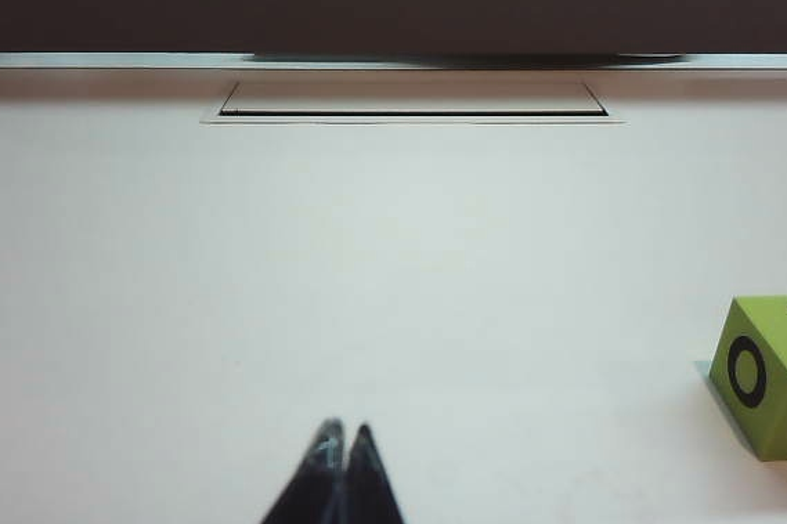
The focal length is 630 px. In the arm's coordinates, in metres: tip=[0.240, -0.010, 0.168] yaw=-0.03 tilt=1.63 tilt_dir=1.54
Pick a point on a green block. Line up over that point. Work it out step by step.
Green block: at (775, 373)
Spot straight below the gripper: below the picture
Gap right in the picture ≈ 0.158 m
Gap up in the picture ≈ 0.136 m
Picture right, in the arm's axes = (cos(yaw), sin(yaw)) = (cos(-0.03), sin(-0.03)) = (1.000, -0.030)
Picture up, in the arm's axes = (-sin(yaw), cos(yaw)) = (0.030, 1.000)
Move = gap right × picture right + gap up × picture up = 0.158 × (1.000, -0.030) + 0.136 × (0.030, 1.000) = (0.162, 0.131) m
New position = tip + move = (0.240, -0.010) + (0.162, 0.131) = (0.402, 0.121) m
Length of the move = √(0.162² + 0.131²) = 0.208 m
Lined up before the move (within 0.02 m)? 0.208 ≥ 0.02, so no
